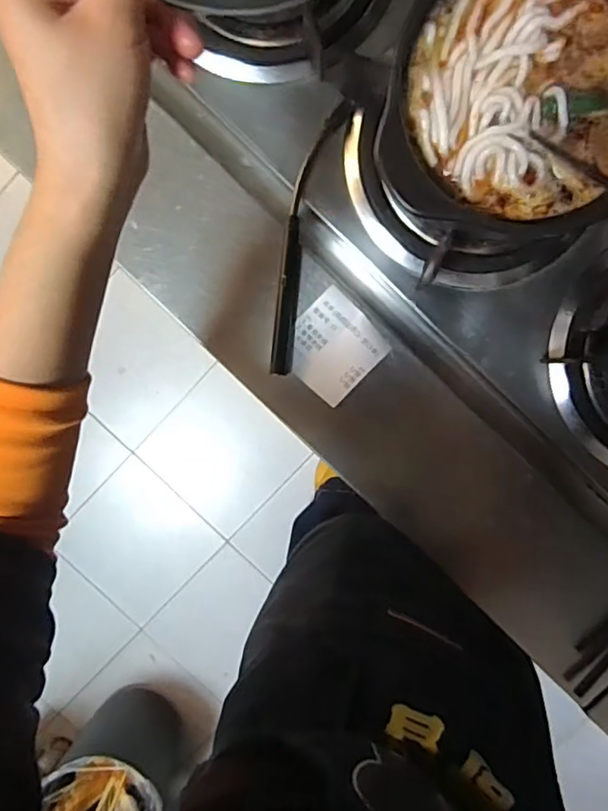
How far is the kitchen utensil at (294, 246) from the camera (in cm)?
50.8
